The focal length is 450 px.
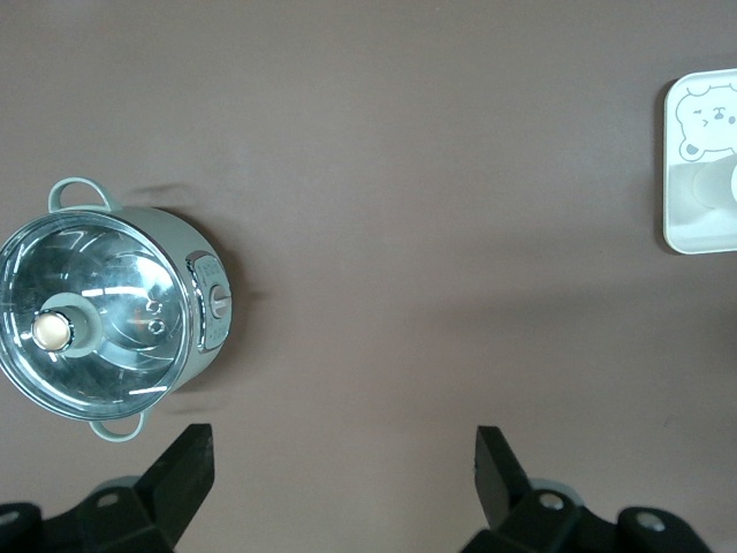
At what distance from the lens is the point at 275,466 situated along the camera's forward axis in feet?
2.143

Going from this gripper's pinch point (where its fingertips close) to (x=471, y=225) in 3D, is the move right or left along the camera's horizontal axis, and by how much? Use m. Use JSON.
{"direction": "right", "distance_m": 0.141}

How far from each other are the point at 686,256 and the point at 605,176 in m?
0.152

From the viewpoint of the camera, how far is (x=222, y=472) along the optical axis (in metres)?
0.659

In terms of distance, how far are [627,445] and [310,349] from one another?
1.520ft

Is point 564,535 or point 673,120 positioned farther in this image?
point 673,120

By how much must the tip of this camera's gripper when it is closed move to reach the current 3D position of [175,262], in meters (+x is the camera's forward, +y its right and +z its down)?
(0.328, -0.207, -0.084)

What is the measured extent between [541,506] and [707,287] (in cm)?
62.8

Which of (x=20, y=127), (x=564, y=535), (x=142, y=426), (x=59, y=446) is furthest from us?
(x=59, y=446)

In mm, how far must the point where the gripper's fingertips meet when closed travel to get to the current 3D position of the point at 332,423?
497

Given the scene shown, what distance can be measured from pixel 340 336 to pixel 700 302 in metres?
0.484

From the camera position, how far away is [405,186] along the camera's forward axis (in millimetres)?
585

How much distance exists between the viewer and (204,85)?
58.0cm

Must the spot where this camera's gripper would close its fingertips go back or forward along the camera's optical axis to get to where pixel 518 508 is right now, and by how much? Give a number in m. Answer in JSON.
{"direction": "back", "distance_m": 0.048}

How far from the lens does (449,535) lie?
65.3 centimetres

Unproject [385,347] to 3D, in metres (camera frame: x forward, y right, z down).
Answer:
(0.618, 0.018, 0.091)

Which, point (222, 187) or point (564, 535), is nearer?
point (564, 535)

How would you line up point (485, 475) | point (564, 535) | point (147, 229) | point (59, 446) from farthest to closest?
point (59, 446)
point (147, 229)
point (485, 475)
point (564, 535)

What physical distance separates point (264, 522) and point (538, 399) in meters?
0.444

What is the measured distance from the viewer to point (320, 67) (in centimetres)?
57.0

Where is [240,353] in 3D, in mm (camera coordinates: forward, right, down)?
(631, -187, 101)

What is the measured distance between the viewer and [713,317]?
589 mm

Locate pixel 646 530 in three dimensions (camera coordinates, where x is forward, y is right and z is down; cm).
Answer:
(9.5, 5.9, 5.3)

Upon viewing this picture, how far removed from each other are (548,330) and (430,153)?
0.933 ft

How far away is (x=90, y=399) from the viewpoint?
0.536 m

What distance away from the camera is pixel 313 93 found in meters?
0.575

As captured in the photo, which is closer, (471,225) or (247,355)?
(471,225)
